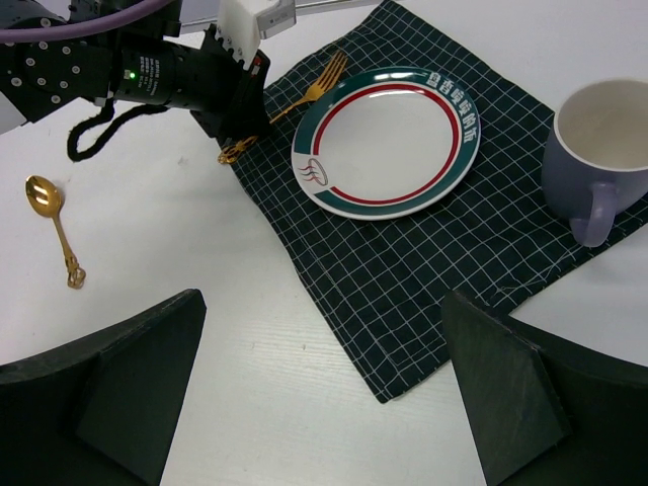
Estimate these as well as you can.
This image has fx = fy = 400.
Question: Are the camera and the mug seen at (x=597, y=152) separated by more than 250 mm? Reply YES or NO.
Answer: YES

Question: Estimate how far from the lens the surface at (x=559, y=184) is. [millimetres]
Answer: About 309 mm from the camera.

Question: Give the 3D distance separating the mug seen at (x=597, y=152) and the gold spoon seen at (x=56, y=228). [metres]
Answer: About 0.634 m, straight-line.

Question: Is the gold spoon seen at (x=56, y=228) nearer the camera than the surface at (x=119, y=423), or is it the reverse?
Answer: Closer: the surface at (x=119, y=423)

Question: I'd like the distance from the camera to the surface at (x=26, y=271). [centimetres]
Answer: It's roughly 52.1 cm from the lens.

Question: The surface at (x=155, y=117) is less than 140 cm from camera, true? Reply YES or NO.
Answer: YES

